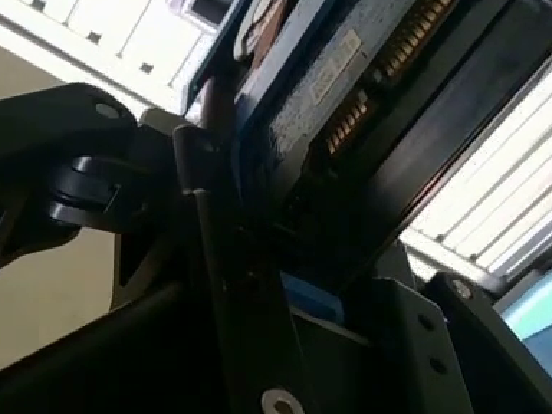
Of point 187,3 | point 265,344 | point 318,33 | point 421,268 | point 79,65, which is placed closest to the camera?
point 265,344

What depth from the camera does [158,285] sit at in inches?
3.64

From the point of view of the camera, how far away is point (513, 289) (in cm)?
49.7

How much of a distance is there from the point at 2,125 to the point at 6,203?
12 mm

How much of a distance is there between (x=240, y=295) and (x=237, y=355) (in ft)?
0.04

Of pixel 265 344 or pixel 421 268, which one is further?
pixel 421 268

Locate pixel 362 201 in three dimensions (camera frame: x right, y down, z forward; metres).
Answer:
(0.015, -0.001, 0.102)

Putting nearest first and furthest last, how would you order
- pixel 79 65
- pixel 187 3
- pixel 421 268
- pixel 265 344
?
pixel 265 344, pixel 187 3, pixel 79 65, pixel 421 268

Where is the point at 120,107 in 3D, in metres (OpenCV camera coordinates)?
(-0.030, -0.019, 0.106)

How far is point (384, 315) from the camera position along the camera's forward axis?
98mm

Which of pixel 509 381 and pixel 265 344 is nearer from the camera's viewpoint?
pixel 265 344

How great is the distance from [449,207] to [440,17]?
1.303ft

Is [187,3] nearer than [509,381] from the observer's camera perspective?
No

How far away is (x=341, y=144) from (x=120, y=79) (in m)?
0.32

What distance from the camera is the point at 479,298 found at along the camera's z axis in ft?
0.38

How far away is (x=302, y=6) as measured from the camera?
12.6 centimetres

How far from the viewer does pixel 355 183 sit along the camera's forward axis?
102 mm

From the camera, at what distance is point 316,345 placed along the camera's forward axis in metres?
0.09

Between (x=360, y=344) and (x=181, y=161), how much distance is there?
0.146 ft

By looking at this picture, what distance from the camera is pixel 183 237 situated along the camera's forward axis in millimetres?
90

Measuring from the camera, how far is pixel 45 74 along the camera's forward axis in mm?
387

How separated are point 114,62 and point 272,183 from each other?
0.30 meters

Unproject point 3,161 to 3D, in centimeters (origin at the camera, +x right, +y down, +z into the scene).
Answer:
(-3.9, -0.7, 8.0)
